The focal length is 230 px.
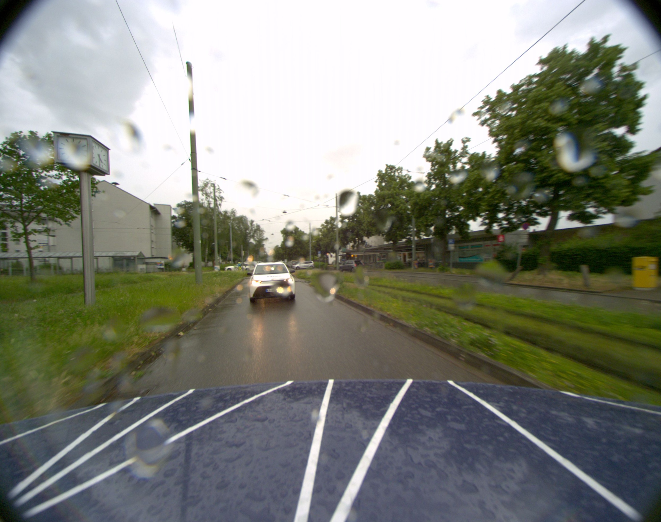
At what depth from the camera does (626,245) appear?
13.9m

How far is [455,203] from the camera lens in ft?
59.7

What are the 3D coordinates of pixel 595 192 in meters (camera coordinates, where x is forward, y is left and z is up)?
(11.00, -12.51, 3.35)

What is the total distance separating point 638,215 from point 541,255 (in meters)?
10.0

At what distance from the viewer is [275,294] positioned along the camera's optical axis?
8.35 metres

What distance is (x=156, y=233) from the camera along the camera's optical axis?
146 feet

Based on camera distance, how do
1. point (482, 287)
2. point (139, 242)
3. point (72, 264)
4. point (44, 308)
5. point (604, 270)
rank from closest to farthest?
1. point (44, 308)
2. point (482, 287)
3. point (604, 270)
4. point (72, 264)
5. point (139, 242)

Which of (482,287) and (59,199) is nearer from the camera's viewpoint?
(482,287)

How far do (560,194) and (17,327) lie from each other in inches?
838

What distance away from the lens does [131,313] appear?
5806mm

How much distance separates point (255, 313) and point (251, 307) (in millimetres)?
1120

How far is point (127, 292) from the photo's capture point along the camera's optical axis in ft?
33.1

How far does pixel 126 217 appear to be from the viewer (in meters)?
37.8

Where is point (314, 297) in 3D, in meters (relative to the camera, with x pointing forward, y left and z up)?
(10.41, 0.77, -1.50)

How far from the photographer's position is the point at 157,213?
146 ft

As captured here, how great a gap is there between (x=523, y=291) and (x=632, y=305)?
332 centimetres

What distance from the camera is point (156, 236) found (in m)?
44.5

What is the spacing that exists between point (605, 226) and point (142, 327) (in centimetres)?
2703

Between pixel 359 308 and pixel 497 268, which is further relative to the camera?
pixel 497 268

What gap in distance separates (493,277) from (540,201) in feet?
17.9

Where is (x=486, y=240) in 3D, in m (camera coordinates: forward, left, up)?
(23.22, -15.45, 2.28)

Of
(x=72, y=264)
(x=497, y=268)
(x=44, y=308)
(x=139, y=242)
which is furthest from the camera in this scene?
(x=139, y=242)

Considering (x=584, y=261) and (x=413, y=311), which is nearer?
(x=413, y=311)
